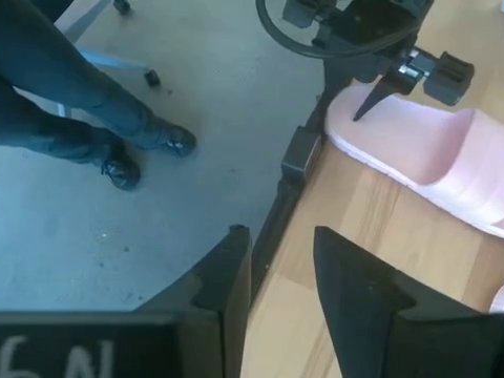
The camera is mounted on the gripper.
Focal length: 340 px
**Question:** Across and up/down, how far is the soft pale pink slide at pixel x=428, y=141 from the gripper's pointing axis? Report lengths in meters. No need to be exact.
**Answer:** You'd move 0.19 m to the right and 0.03 m down.

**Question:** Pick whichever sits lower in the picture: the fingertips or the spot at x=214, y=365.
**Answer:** The spot at x=214, y=365 is lower in the picture.

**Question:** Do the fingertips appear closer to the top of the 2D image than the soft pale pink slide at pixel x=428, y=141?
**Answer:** No.

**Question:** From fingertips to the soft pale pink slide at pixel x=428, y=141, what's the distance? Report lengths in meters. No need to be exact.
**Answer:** I estimate 0.33 m.

